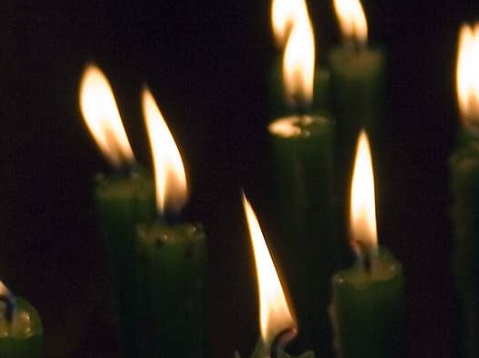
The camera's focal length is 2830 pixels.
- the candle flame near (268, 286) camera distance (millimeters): 750
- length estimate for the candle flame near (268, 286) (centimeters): 3.9
